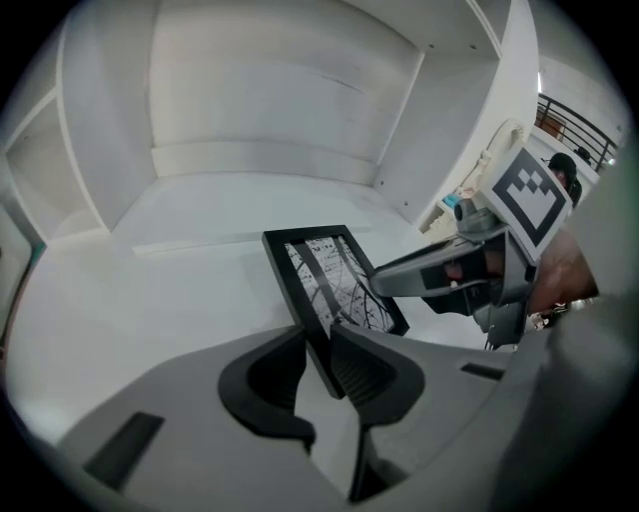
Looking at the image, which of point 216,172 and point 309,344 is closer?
point 309,344

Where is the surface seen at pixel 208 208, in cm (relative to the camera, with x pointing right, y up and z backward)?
(-20.1, 8.1, -23.1)

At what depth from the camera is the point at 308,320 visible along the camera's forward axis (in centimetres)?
11.3

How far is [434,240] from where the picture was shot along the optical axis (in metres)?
0.829

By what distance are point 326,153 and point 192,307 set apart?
1.564 feet

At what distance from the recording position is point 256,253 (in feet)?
0.650

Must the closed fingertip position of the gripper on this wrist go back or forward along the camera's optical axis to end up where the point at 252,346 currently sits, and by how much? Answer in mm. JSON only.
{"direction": "back", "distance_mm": 42}

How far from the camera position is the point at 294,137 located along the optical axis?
0.346m

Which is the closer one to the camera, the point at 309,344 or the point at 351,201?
the point at 309,344

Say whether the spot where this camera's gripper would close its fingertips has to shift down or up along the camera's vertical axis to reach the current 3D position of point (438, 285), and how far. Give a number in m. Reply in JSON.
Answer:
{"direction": "up", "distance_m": 0.027}

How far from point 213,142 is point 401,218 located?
0.554 m

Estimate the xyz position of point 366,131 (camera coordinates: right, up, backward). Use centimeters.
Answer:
(14.7, 37.5, -37.8)

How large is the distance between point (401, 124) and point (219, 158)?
1.775 ft

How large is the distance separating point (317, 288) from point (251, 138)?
1.353 ft

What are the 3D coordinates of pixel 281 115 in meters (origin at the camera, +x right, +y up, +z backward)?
(-0.096, 0.348, -0.295)

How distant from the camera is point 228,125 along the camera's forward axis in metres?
0.269

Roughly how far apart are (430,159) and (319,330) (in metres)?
0.462

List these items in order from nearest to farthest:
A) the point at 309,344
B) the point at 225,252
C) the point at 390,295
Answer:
the point at 309,344 < the point at 390,295 < the point at 225,252

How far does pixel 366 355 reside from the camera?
65 mm

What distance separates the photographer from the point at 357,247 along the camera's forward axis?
0.177m

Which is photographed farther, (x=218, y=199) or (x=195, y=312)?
(x=218, y=199)

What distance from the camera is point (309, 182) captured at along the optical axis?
39.6 cm

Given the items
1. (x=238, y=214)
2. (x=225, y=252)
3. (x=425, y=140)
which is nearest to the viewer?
(x=225, y=252)

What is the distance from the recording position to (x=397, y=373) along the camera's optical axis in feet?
0.149

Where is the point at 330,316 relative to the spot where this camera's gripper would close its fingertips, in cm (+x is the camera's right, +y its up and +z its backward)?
(0.2, 0.1, -0.9)

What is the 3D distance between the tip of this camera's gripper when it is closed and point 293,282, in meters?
0.043

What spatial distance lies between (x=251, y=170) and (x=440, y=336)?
0.552m
